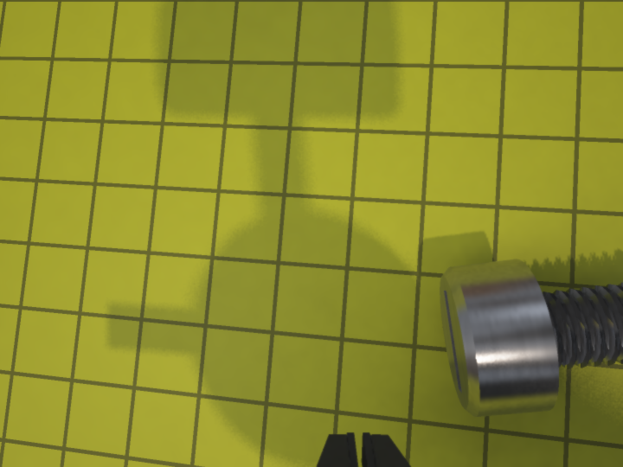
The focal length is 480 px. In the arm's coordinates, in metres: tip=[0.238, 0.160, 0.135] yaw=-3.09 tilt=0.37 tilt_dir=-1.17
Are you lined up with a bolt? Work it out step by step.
Bolt: at (522, 335)
Spot straight below the gripper: (362, 398)
Error right in the picture: about 0.035 m
Error up in the picture: about 0.024 m
Picture right, in the arm's axes = (cos(yaw), sin(yaw)) = (cos(-3.09), sin(-3.09)) = (-0.999, -0.052)
Picture up, in the arm's axes = (-sin(yaw), cos(yaw)) = (0.052, -0.999)
Move = error right * picture right + error up * picture up = 0.035 * (-0.999, -0.052) + 0.024 * (0.052, -0.999) = (-0.034, -0.026) m
Target = tip + move = (0.238, 0.160) + (-0.034, -0.026) = (0.204, 0.134) m
Distance to move = sqrt((-0.034)^2 + (-0.026)^2) = 0.043 m
Lined up (within 0.02 m)? 0.043 >= 0.02, so no
